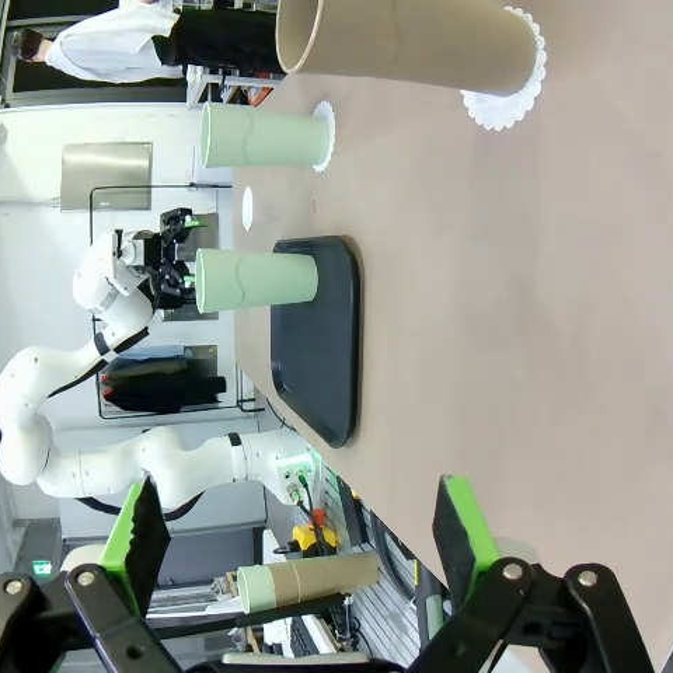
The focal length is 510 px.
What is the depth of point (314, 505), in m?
1.11
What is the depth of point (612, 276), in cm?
24.5
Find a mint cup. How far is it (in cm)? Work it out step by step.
Location: (234, 279)
Endpoints: (195, 280), (317, 280)
Size in the image = 317 - 195 = 122 px
Physical size: about 16.4 cm
Depth = focal length * physical size / size in the image = 510 * 16.4 / 122 = 68.6 cm
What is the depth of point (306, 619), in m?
1.08
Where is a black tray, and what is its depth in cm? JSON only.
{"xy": [316, 335], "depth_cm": 70.1}
